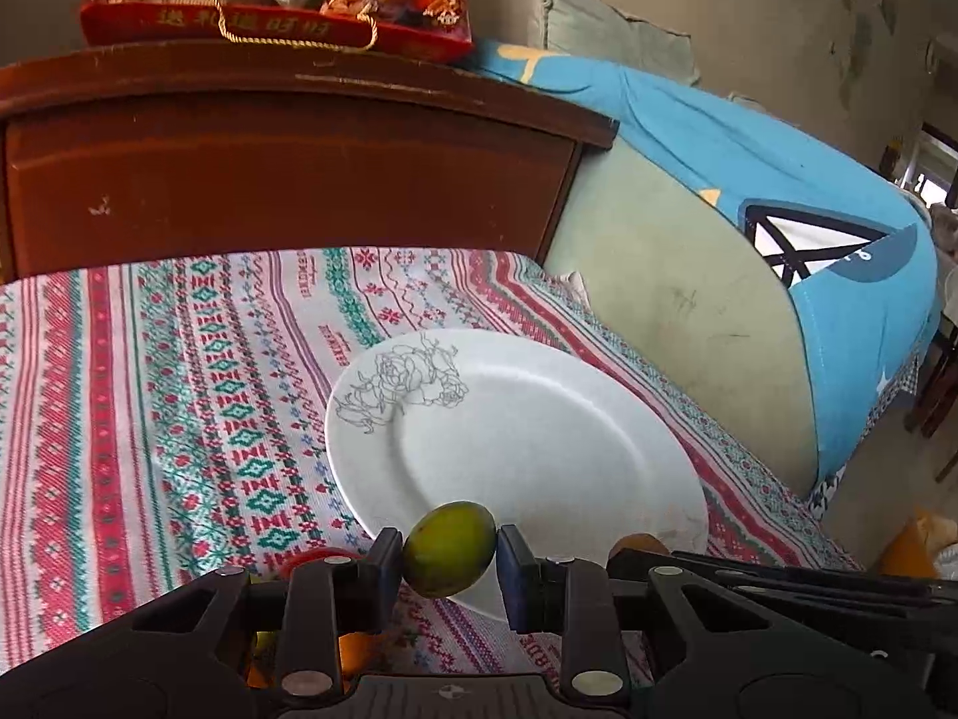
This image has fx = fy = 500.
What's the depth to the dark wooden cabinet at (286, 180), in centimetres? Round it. about 28 centimetres
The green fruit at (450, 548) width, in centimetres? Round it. about 3 centimetres
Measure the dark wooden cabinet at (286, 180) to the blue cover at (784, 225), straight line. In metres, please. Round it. about 0.34 metres
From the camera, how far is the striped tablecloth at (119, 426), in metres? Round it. about 0.19 metres
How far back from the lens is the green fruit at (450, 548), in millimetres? about 139 millimetres
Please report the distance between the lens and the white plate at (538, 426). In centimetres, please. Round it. about 28 centimetres
